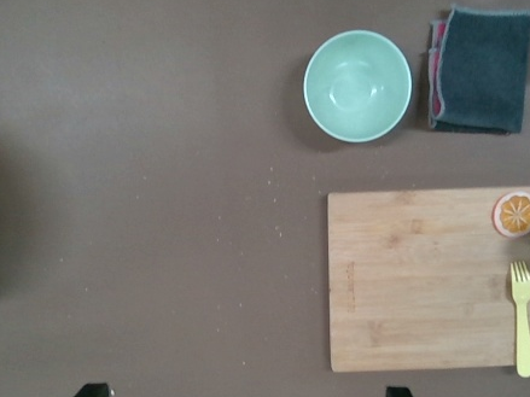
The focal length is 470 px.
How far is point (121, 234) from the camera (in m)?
0.60
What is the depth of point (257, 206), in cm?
59.8
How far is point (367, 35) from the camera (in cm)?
51.0
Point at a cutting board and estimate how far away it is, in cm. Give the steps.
Pixel: (420, 258)
Opposite edges: (458, 189), (464, 365)
Size in pixels = sqrt((464 - 458)^2 + (365 - 189)^2) = 176 px
True size: about 23.5 cm
Distance from the camera = focal length * true size / size in pixels = 470 * 23.5 / 176 = 62.8 cm
